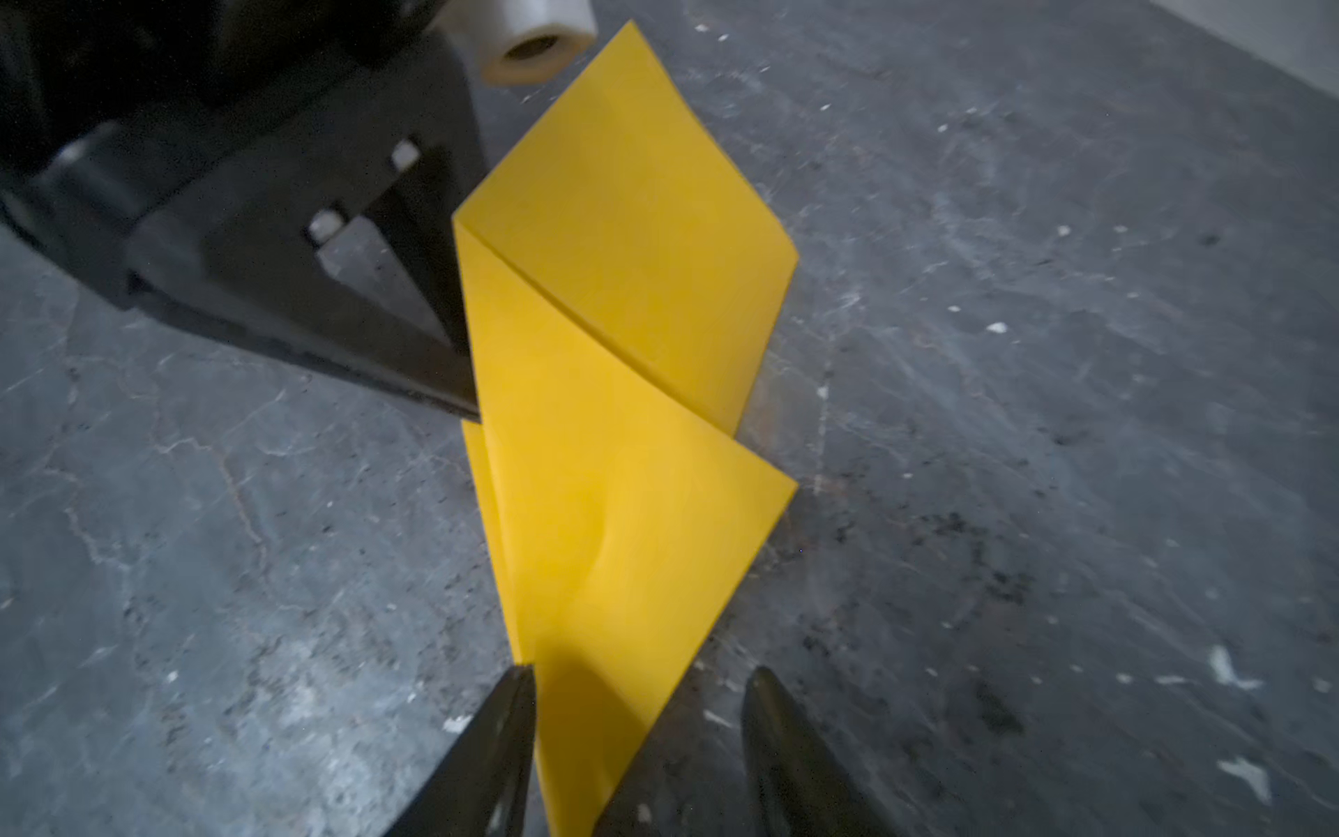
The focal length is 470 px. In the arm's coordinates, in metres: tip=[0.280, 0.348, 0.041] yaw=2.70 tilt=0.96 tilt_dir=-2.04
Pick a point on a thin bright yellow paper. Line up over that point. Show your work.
Thin bright yellow paper: at (625, 251)
Going straight down, the gripper lands at: (632, 688)
Gap right in the picture ≈ -0.003 m
Gap up in the picture ≈ 0.094 m
Picture right, in the arm's axes = (cos(yaw), sin(yaw)) = (cos(2.70), sin(2.70)) = (-0.904, 0.427)
Picture up, in the arm's axes = (-sin(yaw), cos(yaw)) = (-0.427, -0.904)
Move = gap right · picture right + gap up · picture up = -0.003 · (-0.904, 0.427) + 0.094 · (-0.427, -0.904) = (-0.037, -0.086) m
Target = tip + move = (0.280, 0.348) + (-0.037, -0.086) = (0.243, 0.262) m
Distance to move = √((-0.037)² + (-0.086)²) = 0.094 m
Lined up before moving (within 0.02 m)? 0.094 ≥ 0.02, so no
